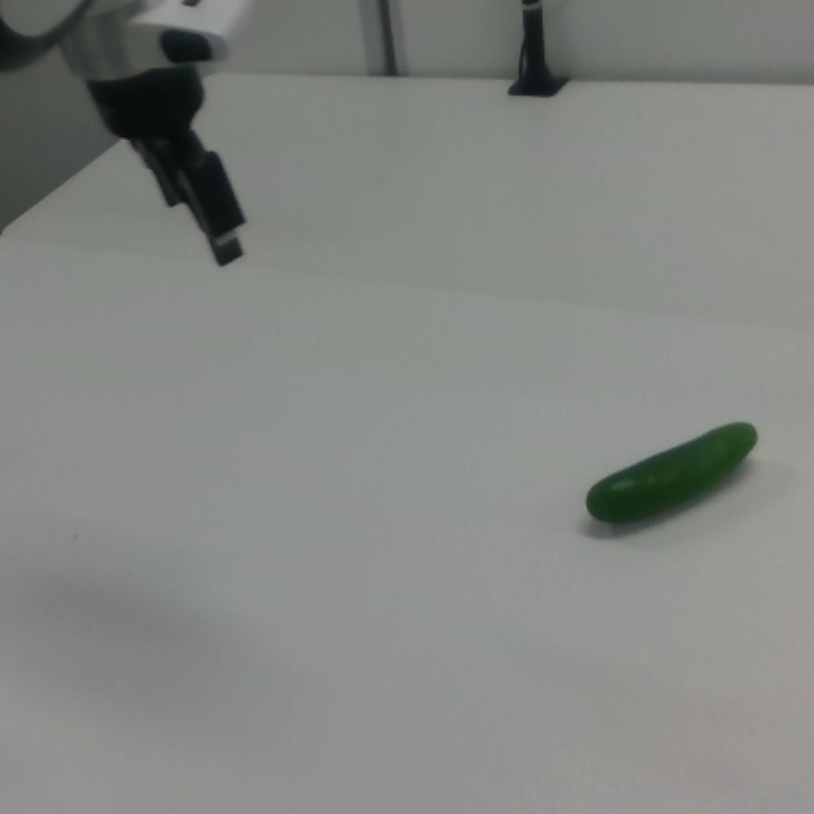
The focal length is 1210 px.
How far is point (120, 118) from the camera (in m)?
0.809
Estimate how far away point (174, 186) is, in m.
0.848
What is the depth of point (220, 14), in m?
0.750
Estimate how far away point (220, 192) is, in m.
0.823
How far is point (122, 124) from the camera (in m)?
0.813
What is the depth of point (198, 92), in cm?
82.3
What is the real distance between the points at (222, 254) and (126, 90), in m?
0.143
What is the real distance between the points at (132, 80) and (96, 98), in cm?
3.4
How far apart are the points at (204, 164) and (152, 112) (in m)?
0.048
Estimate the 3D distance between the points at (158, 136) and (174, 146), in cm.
1.4
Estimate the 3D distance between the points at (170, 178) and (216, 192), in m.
0.044
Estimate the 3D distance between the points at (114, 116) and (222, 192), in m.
0.088
